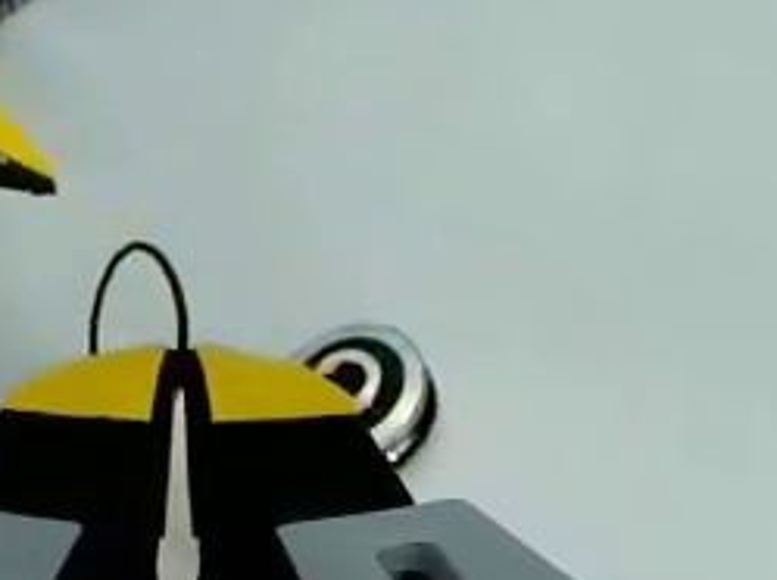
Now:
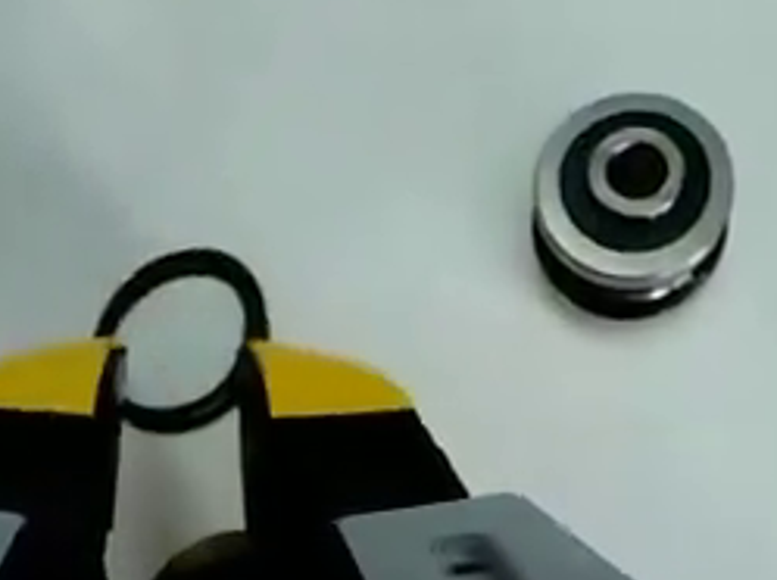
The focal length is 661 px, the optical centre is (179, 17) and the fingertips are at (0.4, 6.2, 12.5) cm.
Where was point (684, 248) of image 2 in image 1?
[396, 417]
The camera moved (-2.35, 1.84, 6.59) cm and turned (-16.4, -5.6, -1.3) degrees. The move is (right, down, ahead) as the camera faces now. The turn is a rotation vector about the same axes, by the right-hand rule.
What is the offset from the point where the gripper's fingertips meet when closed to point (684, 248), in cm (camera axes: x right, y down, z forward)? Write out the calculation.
Match in image 1: (396, 417)
Lens distortion: too large to triangulate
Depth: about 8.5 cm
Right of the camera: about 8.8 cm
Down from the camera: about 4.0 cm
From the fingertips = (right, down, depth) - fingertips = (8.8, 4.0, 8.5) - (0.4, 6.2, 12.5) = (8.4, -2.2, -4.0) cm
Would closing now pinch that exact spot? no
